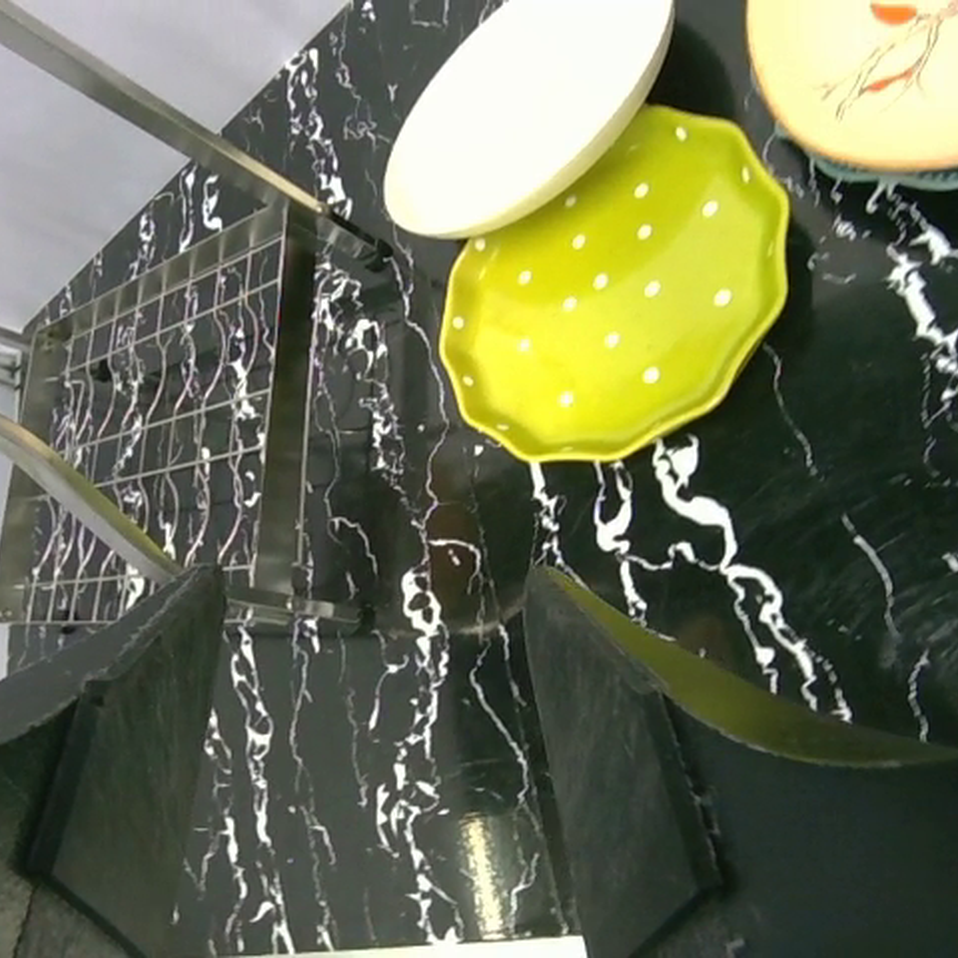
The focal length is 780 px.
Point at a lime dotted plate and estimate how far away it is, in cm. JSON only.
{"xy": [605, 318], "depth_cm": 41.7}
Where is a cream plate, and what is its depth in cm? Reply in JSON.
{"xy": [539, 90], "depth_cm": 48.2}
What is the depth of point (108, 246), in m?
0.866
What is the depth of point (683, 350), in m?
0.383
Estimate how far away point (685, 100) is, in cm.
42.4
